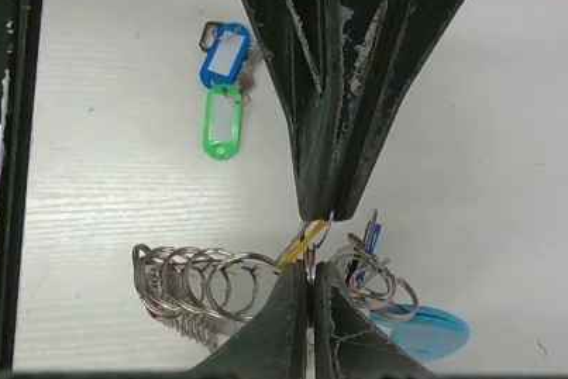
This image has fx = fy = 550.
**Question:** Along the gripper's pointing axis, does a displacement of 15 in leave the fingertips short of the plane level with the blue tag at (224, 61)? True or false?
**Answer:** False.

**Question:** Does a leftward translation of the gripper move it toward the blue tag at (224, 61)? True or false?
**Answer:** True.

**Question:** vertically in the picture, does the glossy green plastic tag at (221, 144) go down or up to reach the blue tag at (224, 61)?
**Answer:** up

